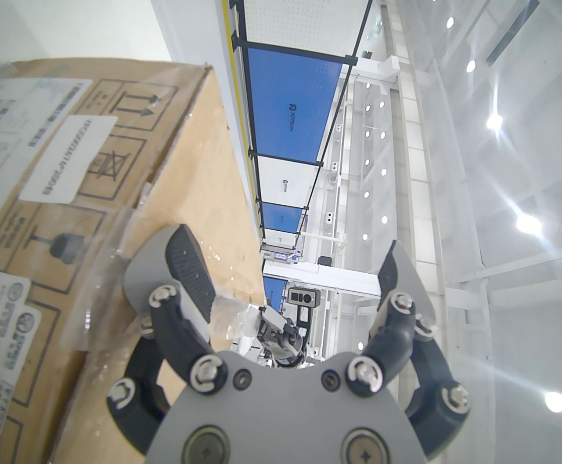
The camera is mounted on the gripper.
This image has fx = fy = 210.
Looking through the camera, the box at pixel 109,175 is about 8.8cm away.
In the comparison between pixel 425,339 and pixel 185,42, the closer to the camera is pixel 425,339.
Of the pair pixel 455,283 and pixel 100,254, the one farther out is pixel 455,283.
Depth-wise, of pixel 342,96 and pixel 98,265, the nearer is pixel 98,265.
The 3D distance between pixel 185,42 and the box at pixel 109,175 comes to 177.8cm.
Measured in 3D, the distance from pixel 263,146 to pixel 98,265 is 322.2cm.
